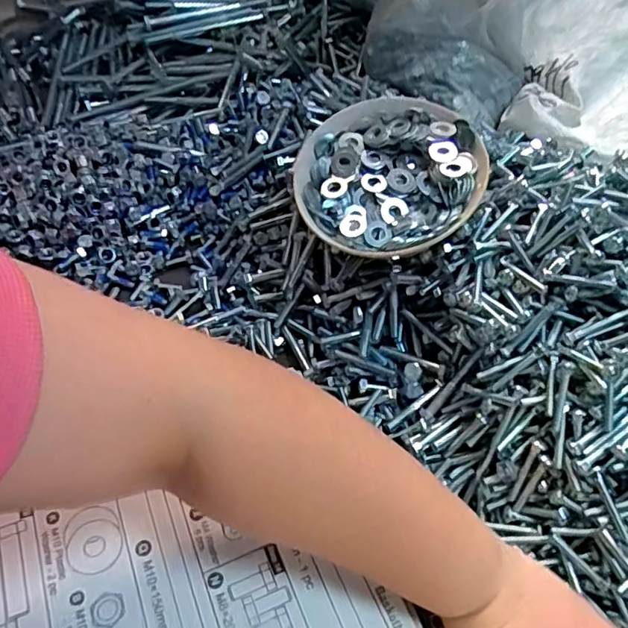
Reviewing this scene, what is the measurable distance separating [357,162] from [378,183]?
24 mm

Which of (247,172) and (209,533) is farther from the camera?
(247,172)

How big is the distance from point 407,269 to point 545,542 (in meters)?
0.202

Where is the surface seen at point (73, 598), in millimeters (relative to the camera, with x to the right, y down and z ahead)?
(-131, 155, 299)

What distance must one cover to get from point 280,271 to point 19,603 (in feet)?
0.933

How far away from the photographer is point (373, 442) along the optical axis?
0.268 metres

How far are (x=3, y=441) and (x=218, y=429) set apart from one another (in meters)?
0.077

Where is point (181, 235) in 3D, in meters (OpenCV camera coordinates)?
(-0.126, -0.075, 0.524)

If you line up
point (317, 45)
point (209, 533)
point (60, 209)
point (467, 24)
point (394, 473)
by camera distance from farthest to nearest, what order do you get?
point (317, 45) > point (467, 24) > point (60, 209) > point (209, 533) > point (394, 473)

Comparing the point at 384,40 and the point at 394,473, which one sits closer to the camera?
the point at 394,473

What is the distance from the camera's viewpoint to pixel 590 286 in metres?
0.353

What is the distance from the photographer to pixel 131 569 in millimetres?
313

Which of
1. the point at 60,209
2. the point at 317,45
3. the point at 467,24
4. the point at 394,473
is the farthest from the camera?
the point at 317,45

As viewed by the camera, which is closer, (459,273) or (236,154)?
(459,273)

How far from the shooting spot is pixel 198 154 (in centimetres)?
53.4

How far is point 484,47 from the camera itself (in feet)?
1.833

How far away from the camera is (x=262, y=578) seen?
0.315m

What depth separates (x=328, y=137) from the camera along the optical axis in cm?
42.2

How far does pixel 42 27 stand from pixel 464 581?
2.525 ft

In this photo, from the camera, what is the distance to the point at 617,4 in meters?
0.568

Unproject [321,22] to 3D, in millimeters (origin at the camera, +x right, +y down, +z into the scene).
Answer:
(10, -400, 756)

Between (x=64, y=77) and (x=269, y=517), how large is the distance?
1.934 feet

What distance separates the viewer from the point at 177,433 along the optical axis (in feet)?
0.710
